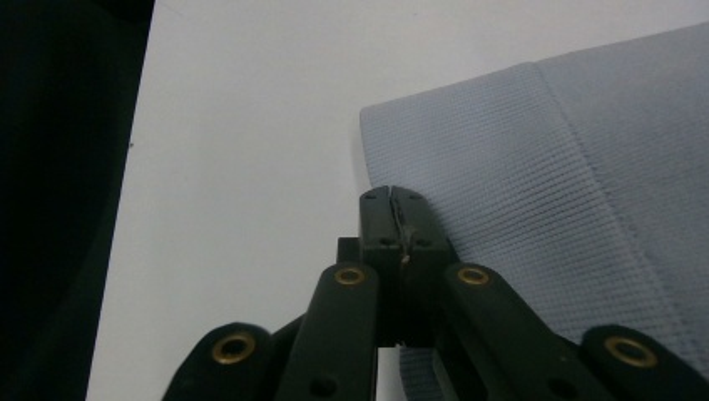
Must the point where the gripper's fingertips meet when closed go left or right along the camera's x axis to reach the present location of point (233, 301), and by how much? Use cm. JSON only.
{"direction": "left", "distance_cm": 4.8}

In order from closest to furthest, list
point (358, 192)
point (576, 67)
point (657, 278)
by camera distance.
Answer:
point (657, 278)
point (576, 67)
point (358, 192)

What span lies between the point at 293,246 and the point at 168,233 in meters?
0.05

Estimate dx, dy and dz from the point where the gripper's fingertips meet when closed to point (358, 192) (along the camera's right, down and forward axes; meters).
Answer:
(-0.007, -0.009, 0.012)

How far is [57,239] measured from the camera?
0.509 ft

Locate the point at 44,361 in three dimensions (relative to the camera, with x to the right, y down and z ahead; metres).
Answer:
(-0.123, 0.064, 0.143)

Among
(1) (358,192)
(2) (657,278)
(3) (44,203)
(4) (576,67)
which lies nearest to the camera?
(2) (657,278)

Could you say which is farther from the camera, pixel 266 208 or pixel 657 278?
pixel 266 208

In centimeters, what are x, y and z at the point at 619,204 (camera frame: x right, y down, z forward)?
(6.0, 0.1, 8.1)

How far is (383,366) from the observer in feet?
0.28

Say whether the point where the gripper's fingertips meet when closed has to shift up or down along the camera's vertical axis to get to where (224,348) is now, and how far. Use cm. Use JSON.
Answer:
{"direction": "down", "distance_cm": 1.7}

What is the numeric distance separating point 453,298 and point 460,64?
0.10 metres

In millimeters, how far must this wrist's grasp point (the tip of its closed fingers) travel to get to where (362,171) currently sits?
23

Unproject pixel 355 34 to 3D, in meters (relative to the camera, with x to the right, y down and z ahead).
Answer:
(0.001, -0.071, 0.155)

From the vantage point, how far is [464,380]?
6.4cm

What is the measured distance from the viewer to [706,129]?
85 millimetres

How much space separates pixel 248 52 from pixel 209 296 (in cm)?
10.8

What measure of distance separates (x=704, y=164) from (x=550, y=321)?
0.05m

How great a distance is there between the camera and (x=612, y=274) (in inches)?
3.06

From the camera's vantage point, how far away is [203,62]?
16.6 centimetres

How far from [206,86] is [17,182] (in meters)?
0.09

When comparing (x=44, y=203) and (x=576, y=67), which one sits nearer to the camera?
(x=576, y=67)

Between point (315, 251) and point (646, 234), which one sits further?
point (315, 251)

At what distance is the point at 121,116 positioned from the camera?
17.0 cm

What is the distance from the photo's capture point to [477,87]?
10.9cm

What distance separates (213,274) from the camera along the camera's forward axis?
122 mm

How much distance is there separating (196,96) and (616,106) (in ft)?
0.50
